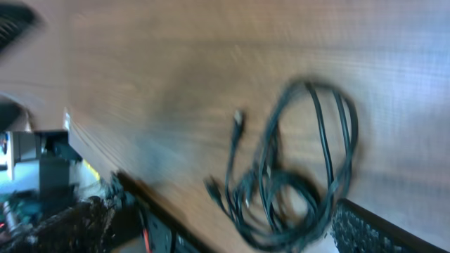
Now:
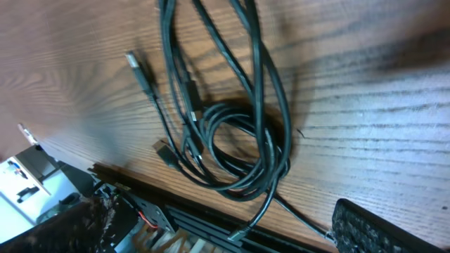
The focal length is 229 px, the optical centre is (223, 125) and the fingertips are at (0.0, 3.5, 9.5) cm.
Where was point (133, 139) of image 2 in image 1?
[182, 166]
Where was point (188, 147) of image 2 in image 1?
[238, 191]
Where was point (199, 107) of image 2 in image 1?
[273, 168]
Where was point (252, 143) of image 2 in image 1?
[294, 207]
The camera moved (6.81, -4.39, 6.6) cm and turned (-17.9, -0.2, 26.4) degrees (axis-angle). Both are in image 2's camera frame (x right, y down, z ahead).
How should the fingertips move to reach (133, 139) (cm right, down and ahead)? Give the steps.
Same point in image 1: (182, 166)
Lens distortion: small
Without the rotation = (182, 166) rotated by (17.9, 0.2, -26.4) degrees = (190, 110)
Disparity in x = 190 - 133 = 57 px
Pixels from centre = 190 - 223 = -33 px
Depth = (focal length * move right - pixels from centre * move ahead) / disparity = (229 * 6.81 - (-33) * 6.6) / 57 = (1559.49 - (-217.8)) / 57 = 1777.29 / 57 = 31.2 cm
Right of the camera = (x - centre x) * depth / focal length = (133 - 223) * 31.2 / 229 = -12.3 cm
Down from the camera = (y - centre y) * depth / focal length = (139 - 125) * 31.2 / 229 = 1.9 cm
From the fingertips = (right, down, depth) - fingertips = (-12.3, 1.9, 31.2) - (0.0, 3.5, 9.5) = (-12.3, -1.6, 21.7) cm
Between the fingers? no
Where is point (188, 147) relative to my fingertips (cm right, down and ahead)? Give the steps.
Same point in image 1: (238, 191)
Lens distortion: small
Without the rotation = (238, 191) rotated by (17.9, 0.2, -26.4) degrees = (249, 107)
Disparity in x = 249 - 188 = 61 px
Pixels from centre = 249 - 223 = 26 px
Depth = (focal length * move right - pixels from centre * move ahead) / disparity = (229 * 6.81 - 26 * 6.6) / 61 = (1559.49 - 171.6) / 61 = 1387.89 / 61 = 22.8 cm
Right of the camera = (x - centre x) * depth / focal length = (188 - 223) * 22.8 / 229 = -3.5 cm
Down from the camera = (y - centre y) * depth / focal length = (147 - 125) * 22.8 / 229 = 2.2 cm
From the fingertips = (right, down, depth) - fingertips = (-3.5, 2.2, 22.8) - (0.0, 3.5, 9.5) = (-3.5, -1.3, 13.3) cm
Between the fingers? no
